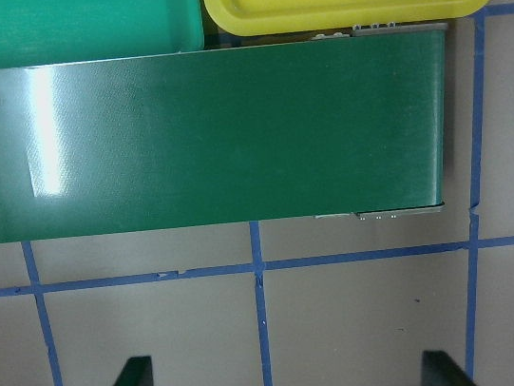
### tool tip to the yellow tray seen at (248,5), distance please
35.6 cm

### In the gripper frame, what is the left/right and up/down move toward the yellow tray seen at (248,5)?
left by 1.6 cm / up by 21.6 cm

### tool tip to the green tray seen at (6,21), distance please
42.4 cm

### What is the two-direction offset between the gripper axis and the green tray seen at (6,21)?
left by 24.6 cm / up by 20.2 cm

